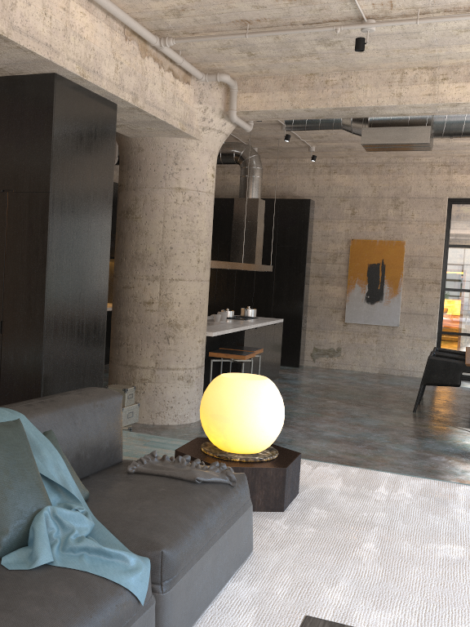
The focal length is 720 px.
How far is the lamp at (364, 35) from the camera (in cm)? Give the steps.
Edge pixels: (372, 19), (357, 52)
Actual span ≈ 27.5 cm
Span in pixels = sqrt((372 - 357)^2 + (52 - 19)^2) = 36 px
Depth = focal length * actual span / span in pixels = 720 * 27.5 / 36 = 550.0 cm
